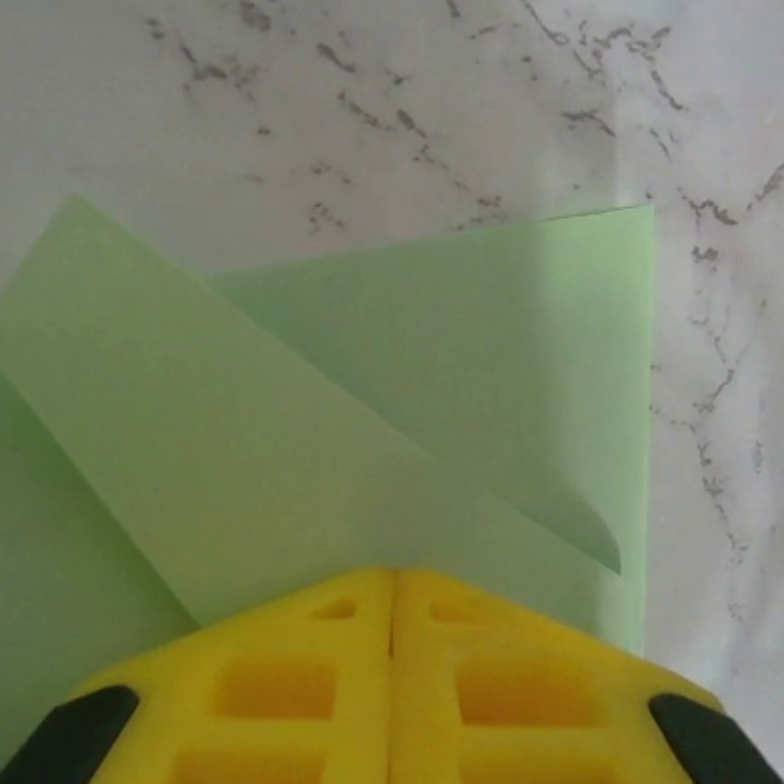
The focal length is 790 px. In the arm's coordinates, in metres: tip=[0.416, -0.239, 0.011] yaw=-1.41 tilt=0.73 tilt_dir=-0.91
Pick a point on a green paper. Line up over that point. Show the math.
Green paper: pixel (1, 588)
Going straight down, the gripper lands at: (392, 610)
Error right in the picture ≈ -0.042 m
Error up in the picture ≈ 0.015 m
Picture right, in the arm's axes = (cos(yaw), sin(yaw)) = (cos(-1.41), sin(-1.41)) = (0.160, -0.987)
Picture up, in the arm's axes = (-sin(yaw), cos(yaw)) = (0.987, 0.160)
Move = error right × picture right + error up × picture up = -0.042 × (0.160, -0.987) + 0.015 × (0.987, 0.160) = (0.008, 0.044) m
Goal = tip + move = (0.416, -0.239) + (0.008, 0.044) = (0.424, -0.195) m
Length of the move = √(0.008² + 0.044²) = 0.045 m
Lined up before moving (within 0.02 m)? 0.045 ≥ 0.02, so no
